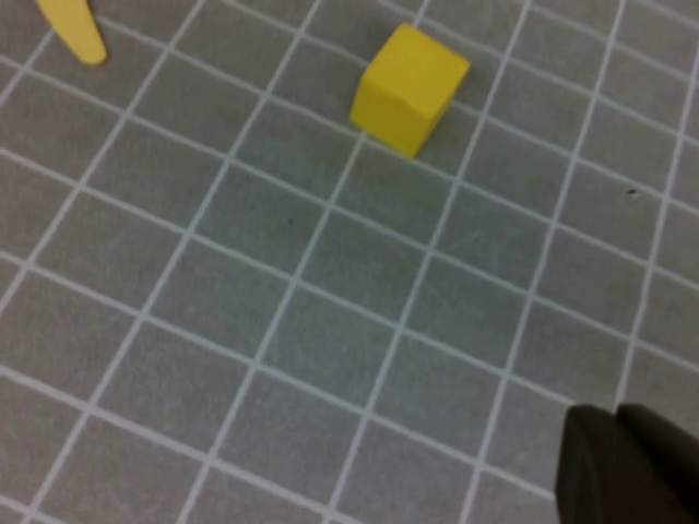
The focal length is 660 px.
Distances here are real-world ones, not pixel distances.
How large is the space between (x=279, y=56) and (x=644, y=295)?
20.2 cm

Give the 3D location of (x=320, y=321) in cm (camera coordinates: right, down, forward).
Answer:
(-1.1, 1.8, 27.3)

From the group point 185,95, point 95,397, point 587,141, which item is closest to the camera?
point 95,397

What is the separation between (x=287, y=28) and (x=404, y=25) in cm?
6.3

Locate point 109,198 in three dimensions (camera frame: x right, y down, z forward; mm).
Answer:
(-99, -33, 276)

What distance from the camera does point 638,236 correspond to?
0.314 metres

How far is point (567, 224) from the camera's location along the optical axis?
1.017 feet

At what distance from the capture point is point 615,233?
313 millimetres

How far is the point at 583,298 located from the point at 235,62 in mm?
192

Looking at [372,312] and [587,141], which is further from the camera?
[587,141]

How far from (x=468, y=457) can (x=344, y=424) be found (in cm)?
5.1

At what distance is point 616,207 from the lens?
318 millimetres

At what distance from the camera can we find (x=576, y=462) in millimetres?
108

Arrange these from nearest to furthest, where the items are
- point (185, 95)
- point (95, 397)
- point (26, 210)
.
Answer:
point (95, 397)
point (26, 210)
point (185, 95)

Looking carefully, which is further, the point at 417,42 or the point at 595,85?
the point at 595,85

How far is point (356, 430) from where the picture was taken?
0.261 m

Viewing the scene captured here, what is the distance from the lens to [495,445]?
26.7cm

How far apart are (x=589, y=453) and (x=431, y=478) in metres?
0.168

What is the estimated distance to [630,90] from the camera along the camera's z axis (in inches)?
13.58

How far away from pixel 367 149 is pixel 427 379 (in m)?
0.109

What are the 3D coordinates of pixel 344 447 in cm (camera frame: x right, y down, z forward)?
(-0.1, 6.6, 25.8)

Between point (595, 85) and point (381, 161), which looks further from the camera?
point (595, 85)

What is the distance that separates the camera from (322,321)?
0.274 m
